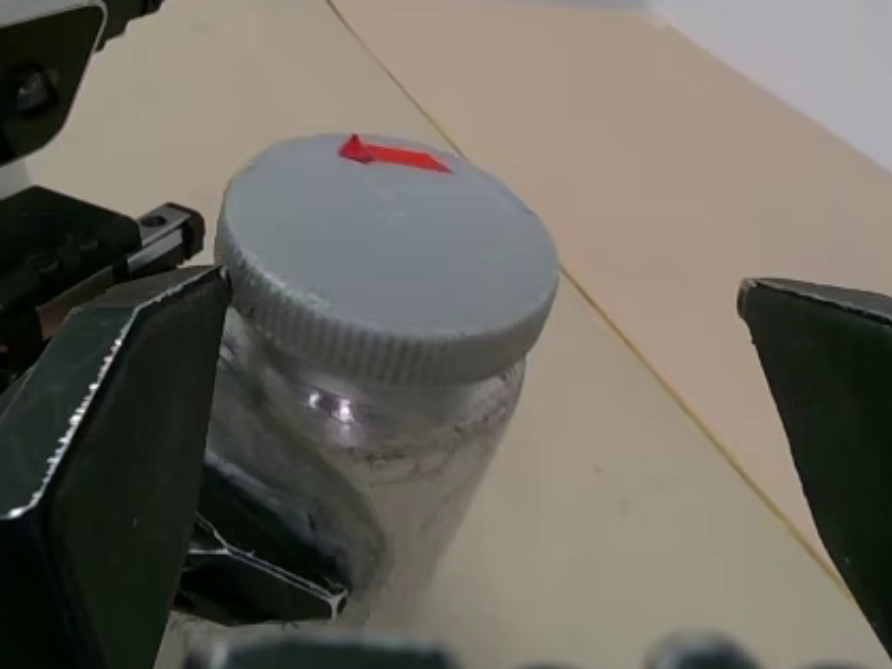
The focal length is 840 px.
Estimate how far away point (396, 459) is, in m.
0.120
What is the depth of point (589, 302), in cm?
42.9
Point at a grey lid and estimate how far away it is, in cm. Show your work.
Position in the image: (387, 270)
Edge pixels: (219, 220), (550, 303)
Apparent size = sqrt((550 - 219)**2 + (303 - 220)**2) = 341 px
Physical size ~ 4.7 cm
Distance = focal length * physical size / apparent size = 840 * 4.7 / 341 = 11.6 cm
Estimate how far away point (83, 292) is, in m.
0.161
